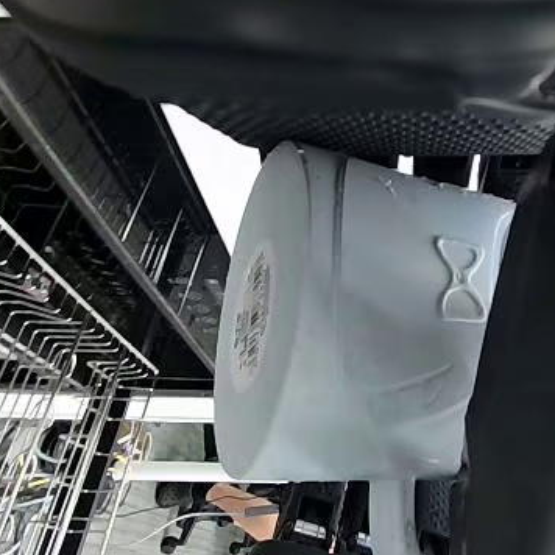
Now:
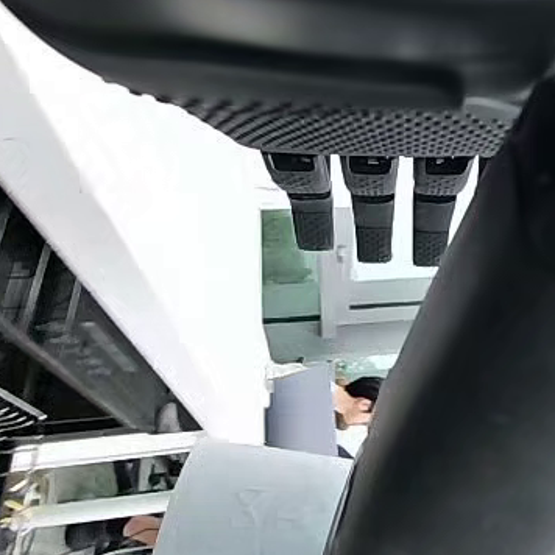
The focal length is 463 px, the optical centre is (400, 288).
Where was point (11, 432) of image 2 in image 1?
[129, 382]
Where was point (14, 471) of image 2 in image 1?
[127, 419]
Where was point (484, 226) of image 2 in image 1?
on the gripper
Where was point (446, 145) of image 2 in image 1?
on the gripper
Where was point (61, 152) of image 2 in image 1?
hidden
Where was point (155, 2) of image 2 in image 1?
on the gripper
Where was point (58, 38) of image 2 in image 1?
on the gripper
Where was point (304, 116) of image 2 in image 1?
on the gripper
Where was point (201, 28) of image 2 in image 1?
on the gripper
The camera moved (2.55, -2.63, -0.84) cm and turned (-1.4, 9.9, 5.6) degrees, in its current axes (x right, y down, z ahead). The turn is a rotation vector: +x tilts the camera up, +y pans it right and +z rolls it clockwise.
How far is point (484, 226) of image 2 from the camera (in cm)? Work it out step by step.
Same point in image 1: it moves with the camera, so can't triangulate
Estimated depth: about 5.4 cm
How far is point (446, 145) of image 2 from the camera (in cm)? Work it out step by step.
Same point in image 1: it moves with the camera, so can't triangulate
Estimated depth: about 8.0 cm
